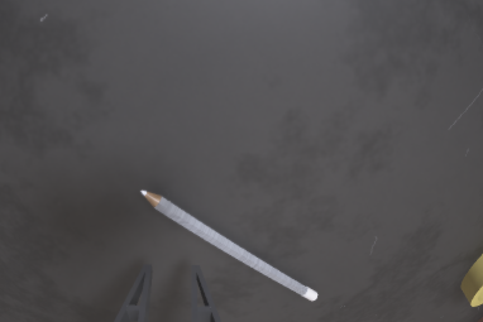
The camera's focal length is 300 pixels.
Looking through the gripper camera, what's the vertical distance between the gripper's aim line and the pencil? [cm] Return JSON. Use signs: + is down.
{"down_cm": -0.6}

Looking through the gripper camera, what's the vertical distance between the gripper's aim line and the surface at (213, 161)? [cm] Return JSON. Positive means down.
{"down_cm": -5.0}

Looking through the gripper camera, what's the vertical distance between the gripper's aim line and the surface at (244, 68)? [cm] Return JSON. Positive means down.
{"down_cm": -9.0}

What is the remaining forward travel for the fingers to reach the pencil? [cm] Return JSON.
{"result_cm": 1.0}

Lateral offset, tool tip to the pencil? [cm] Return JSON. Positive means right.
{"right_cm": 2.7}

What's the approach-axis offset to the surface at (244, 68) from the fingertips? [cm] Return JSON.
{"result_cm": 1.5}

